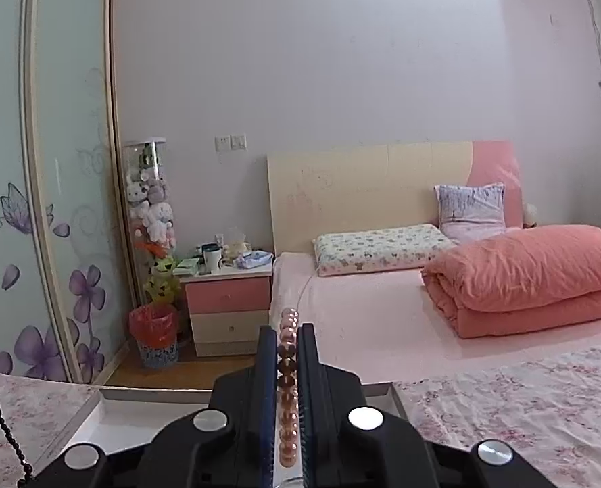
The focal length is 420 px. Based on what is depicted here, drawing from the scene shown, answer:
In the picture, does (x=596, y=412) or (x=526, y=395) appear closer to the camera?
(x=596, y=412)

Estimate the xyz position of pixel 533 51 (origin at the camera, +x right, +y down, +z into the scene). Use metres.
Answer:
(1.505, -1.222, 2.169)

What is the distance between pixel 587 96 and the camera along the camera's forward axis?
7.306 ft

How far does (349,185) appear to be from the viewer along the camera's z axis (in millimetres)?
2241

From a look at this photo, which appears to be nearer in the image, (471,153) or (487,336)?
(487,336)

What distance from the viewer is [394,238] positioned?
2031mm

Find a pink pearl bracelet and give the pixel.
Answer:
(287, 382)

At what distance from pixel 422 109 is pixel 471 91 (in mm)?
347

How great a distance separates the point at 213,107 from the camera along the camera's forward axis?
7.288ft

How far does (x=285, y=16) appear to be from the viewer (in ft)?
6.972

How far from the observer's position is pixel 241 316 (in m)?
2.065

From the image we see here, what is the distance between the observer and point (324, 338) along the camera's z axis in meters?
1.281

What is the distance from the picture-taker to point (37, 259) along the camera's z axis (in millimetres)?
1451

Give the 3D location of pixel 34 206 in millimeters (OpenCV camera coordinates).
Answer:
(-1063, -145, 1426)

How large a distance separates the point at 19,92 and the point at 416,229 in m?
1.983

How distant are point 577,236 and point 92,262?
208.6 cm

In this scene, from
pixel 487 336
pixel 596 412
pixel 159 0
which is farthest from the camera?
pixel 159 0

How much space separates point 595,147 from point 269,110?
86.88 inches
